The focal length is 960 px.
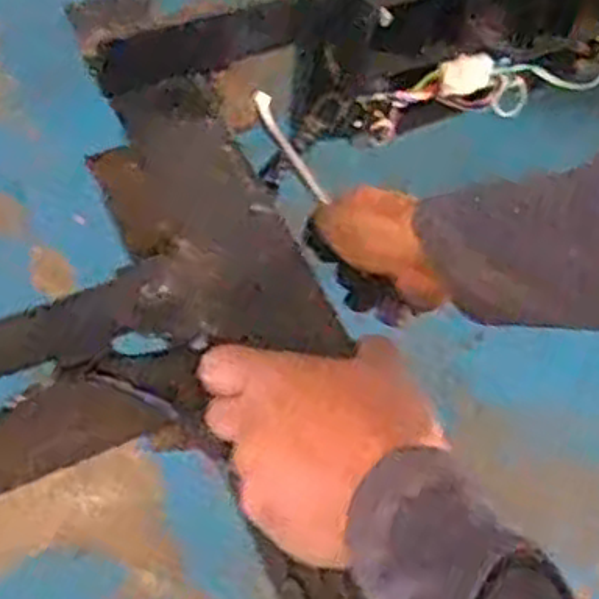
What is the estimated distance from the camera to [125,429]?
68.2 centimetres

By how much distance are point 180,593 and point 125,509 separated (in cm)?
14.7

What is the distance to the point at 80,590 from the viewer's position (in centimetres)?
135.8

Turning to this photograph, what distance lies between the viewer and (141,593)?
1.383 metres

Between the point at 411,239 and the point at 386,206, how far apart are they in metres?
0.031

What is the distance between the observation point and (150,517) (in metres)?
1.469

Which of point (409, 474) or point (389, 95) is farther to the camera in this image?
point (389, 95)

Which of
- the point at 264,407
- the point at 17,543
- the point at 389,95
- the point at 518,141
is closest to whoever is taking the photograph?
the point at 264,407

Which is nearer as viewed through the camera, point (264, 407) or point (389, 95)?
point (264, 407)

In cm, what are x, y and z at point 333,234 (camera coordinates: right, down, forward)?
(2.2, -4.3, 62.2)

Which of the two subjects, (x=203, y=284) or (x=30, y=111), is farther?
(x=30, y=111)

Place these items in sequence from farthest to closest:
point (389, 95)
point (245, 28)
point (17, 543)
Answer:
1. point (17, 543)
2. point (389, 95)
3. point (245, 28)

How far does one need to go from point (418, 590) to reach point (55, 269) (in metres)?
1.367

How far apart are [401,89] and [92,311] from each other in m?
0.297

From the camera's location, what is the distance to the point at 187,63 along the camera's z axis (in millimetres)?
661

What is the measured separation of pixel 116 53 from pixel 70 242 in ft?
4.050

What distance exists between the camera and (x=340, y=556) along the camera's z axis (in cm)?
46.4

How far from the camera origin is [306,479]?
0.468 meters

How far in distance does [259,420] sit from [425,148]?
40.7cm

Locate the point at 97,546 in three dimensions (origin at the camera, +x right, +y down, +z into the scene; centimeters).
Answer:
(-27.4, 33.0, 141.8)

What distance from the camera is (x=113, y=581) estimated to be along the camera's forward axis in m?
1.383

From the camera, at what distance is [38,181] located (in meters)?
1.822

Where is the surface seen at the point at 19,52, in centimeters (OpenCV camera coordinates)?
(-55.4, -49.0, 188.1)
